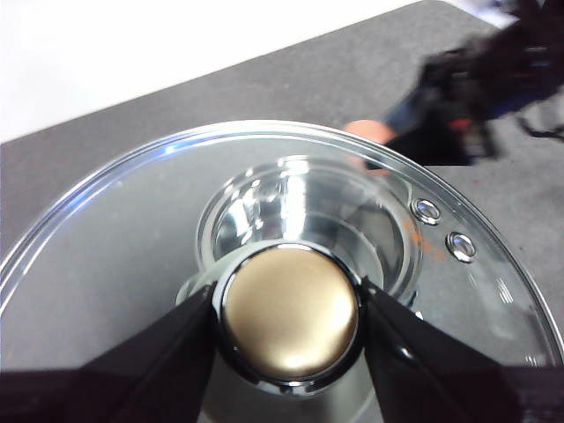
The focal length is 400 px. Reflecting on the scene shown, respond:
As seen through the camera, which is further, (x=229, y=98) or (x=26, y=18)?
(x=229, y=98)

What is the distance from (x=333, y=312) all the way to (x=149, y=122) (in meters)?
0.74

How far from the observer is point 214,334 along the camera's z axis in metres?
0.11

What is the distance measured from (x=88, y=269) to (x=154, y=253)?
27mm

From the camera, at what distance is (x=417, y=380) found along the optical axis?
8.3 centimetres

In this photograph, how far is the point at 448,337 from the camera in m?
0.09

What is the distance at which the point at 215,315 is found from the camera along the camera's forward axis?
113 mm

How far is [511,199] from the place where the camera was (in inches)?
25.44

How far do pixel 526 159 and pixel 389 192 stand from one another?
633 millimetres

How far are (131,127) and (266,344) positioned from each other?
29.15 inches

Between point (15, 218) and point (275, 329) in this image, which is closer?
point (275, 329)

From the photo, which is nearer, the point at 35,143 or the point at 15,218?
the point at 15,218

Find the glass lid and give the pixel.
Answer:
(132, 229)

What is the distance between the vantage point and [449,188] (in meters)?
0.20

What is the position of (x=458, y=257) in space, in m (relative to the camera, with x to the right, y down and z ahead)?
(0.079, 0.021, 0.186)

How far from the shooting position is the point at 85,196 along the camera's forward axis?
174 millimetres

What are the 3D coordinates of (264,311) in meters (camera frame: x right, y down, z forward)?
(-0.006, 0.026, 0.106)

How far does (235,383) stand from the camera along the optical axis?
11.9 centimetres
